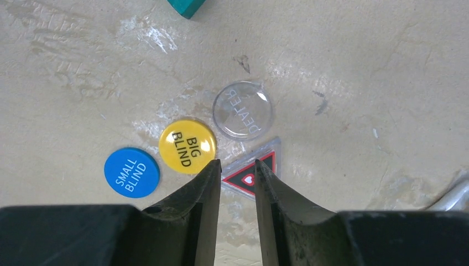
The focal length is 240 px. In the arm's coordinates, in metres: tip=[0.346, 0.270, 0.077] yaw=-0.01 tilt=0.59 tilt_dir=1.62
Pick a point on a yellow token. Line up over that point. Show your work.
Yellow token: pixel (188, 145)
Where the gripper would land: (239, 149)
Offset right in the image ≈ -0.044 m
Offset up in the image ≈ 0.005 m
Image right, in the arm's axes = (cos(yaw), sin(yaw)) = (cos(-0.01), sin(-0.01)) = (1.000, -0.010)
Image up, in the arm's axes = (-sin(yaw), cos(yaw)) = (0.010, 1.000)
Move = offset right × image right + offset up × image up = -0.044 × (1.000, -0.010) + 0.005 × (0.010, 1.000) = (-0.044, 0.005) m
Goal = tip + move = (0.346, 0.270) + (-0.044, 0.005) = (0.302, 0.275) m
Distance to move = √((-0.044)² + 0.005²) = 0.044 m
Lined up before the move (within 0.02 m)? 0.044 ≥ 0.02, so no
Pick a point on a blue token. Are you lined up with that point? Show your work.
Blue token: pixel (131, 165)
Where the gripper would land: (239, 149)
Offset right in the image ≈ -0.097 m
Offset up in the image ≈ -0.016 m
Image right, in the arm's axes = (cos(yaw), sin(yaw)) = (cos(-0.01), sin(-0.01)) = (1.000, -0.010)
Image up, in the arm's axes = (-sin(yaw), cos(yaw)) = (0.010, 1.000)
Move = offset right × image right + offset up × image up = -0.097 × (1.000, -0.010) + (-0.016) × (0.010, 1.000) = (-0.097, -0.015) m
Goal = tip + move = (0.346, 0.270) + (-0.097, -0.015) = (0.249, 0.255) m
Distance to move = √((-0.097)² + (-0.015)²) = 0.098 m
Lined up (within 0.02 m)? 0.098 ≥ 0.02, so no
